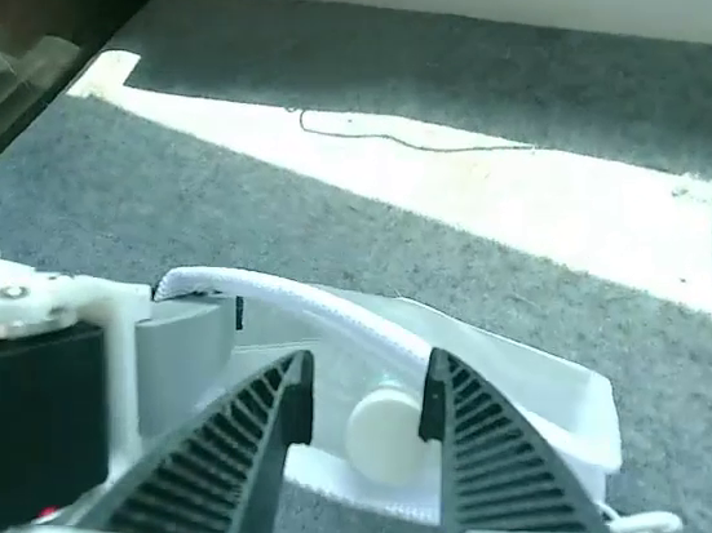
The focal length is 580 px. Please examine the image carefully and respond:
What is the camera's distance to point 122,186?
1.682 feet

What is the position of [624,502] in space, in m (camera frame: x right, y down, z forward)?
(0.129, 0.114, 0.283)

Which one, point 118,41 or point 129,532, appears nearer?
point 129,532

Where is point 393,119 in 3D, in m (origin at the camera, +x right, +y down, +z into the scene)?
(0.030, -0.116, 0.457)

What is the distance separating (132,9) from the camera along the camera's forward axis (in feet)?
2.215

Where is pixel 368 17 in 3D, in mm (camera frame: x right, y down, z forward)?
(12, -229, 532)

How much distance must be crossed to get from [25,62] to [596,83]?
56.4 cm

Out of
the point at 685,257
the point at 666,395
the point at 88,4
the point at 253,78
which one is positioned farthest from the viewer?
the point at 88,4

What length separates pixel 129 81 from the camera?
23.33 inches

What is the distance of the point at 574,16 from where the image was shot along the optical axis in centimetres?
44.3

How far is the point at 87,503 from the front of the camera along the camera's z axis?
112mm

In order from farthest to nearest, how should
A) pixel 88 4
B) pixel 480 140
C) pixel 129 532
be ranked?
1. pixel 88 4
2. pixel 480 140
3. pixel 129 532

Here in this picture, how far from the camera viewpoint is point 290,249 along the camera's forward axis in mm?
422

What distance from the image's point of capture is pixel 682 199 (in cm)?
35.2

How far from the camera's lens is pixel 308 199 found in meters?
0.441

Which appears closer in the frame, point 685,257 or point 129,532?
point 129,532

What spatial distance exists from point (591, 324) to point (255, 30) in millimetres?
431

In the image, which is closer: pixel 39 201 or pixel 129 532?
pixel 129 532

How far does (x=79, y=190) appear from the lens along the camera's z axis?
0.527 m

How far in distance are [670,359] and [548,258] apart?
0.285ft

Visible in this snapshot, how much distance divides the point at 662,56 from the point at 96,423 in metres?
0.437

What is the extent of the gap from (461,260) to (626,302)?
3.87 inches

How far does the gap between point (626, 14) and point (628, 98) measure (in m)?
0.070
